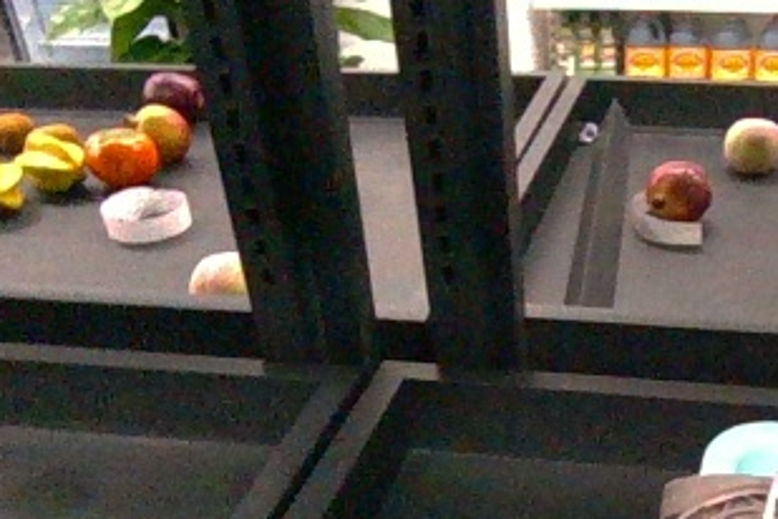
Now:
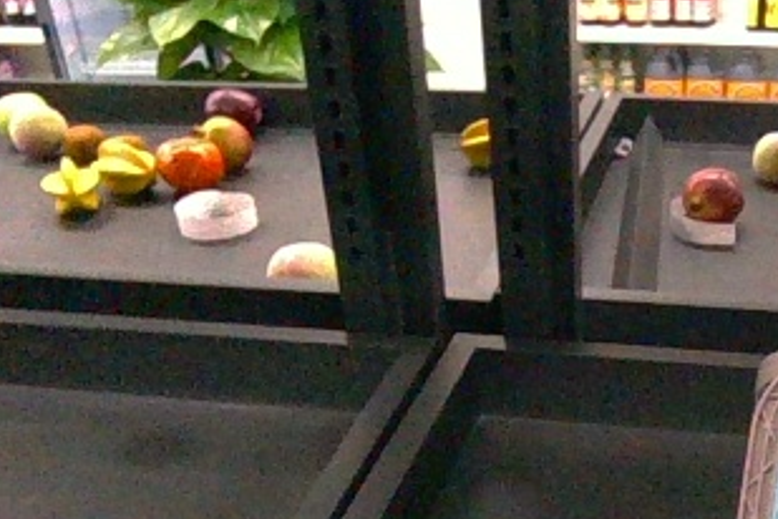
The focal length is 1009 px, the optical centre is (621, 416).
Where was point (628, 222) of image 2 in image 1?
[587, 221]
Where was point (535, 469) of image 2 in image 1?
[467, 515]
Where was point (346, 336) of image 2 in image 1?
[262, 365]
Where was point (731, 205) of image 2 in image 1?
[697, 202]
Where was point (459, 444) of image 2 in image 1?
[385, 487]
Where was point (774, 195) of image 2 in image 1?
[746, 185]
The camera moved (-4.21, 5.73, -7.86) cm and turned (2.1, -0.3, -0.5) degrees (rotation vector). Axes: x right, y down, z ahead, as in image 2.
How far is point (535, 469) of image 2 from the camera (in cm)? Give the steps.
Same point in image 1: (467, 515)
Lens distortion: small
With the camera's turn undone = (467, 515) rotated by (-2.1, 0.3, 0.5) degrees = (471, 551)
Disparity in y = 551 − 469 = 82 px
Pixels from centre = 551 − 416 = 135 px
Depth = (focal length × move down − pixels from centre × move ahead) ÷ disparity = (1009 × 5.73 − 135 × (-7.86)) ÷ 82 = (5781.57 − (-1061.1)) ÷ 82 = 6842.67 ÷ 82 = 83.4 cm
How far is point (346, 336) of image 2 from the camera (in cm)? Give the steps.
Same point in image 1: (262, 365)
Lens distortion: small
With the camera's turn undone = (262, 365) rotated by (-2.1, 0.3, 0.5) degrees = (269, 399)
Disparity in x = 269 − 346 = -77 px
Pixels from centre = 269 − 621 = -352 px
Depth = (focal length × move right − pixels from centre × move ahead) ÷ disparity = (1009 × (-4.21) − (-352) × (-7.86)) ÷ (-77) = (-4247.89 − 2766.72) ÷ (-77) = -7014.61 ÷ (-77) = 91.1 cm
